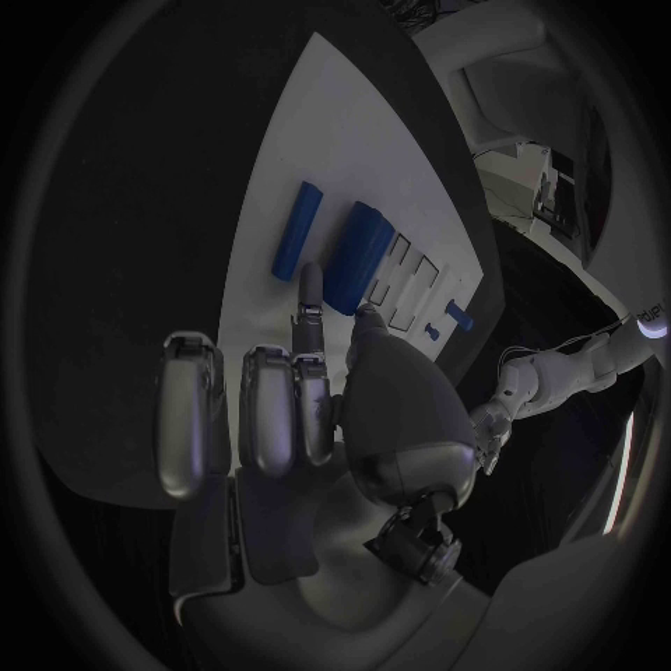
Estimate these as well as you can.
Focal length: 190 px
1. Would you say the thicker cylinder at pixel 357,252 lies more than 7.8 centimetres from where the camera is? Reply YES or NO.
YES
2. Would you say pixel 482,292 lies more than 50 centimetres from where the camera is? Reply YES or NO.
NO
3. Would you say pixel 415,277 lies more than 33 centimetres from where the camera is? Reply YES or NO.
NO
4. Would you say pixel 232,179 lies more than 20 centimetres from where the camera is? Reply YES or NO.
NO
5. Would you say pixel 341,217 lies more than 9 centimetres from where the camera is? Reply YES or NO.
YES
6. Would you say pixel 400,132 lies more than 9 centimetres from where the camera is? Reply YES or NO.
YES
